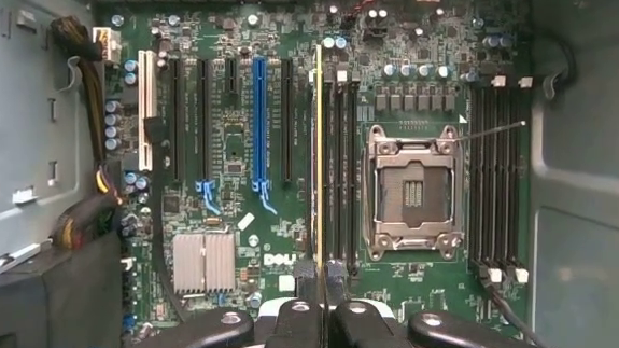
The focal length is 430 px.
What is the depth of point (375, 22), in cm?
31.6
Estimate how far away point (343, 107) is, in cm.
31.8
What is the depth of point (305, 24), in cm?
31.8
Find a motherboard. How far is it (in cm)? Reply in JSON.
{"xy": [336, 115], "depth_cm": 31.7}
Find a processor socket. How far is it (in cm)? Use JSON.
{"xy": [412, 177], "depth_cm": 32.0}
